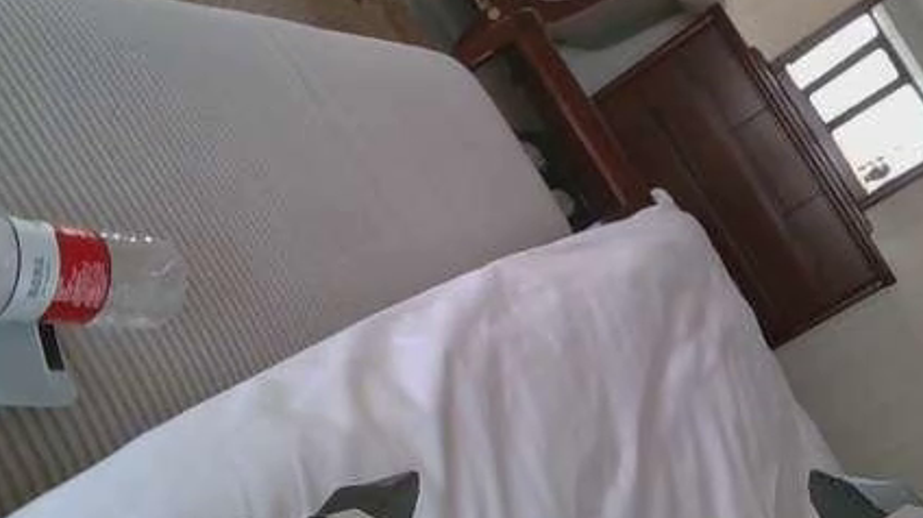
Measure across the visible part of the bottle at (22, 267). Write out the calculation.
Actual span ≈ 5.8 cm
Edge pixels: (14, 320), (30, 221)
Span in the image = sqrt((30 - 14)^2 + (320 - 221)^2) = 100 px
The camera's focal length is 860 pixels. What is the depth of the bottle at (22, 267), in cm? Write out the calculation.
Distance from the camera = focal length * actual span / span in the image = 860 * 5.8 / 100 = 49.9 cm
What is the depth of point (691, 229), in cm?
163.3
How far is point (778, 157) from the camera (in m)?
3.05
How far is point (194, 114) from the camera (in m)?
0.80
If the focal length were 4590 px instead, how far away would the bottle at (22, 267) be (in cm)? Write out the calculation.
Distance from the camera = focal length * actual span / span in the image = 4590 * 5.8 / 100 = 266.2 cm
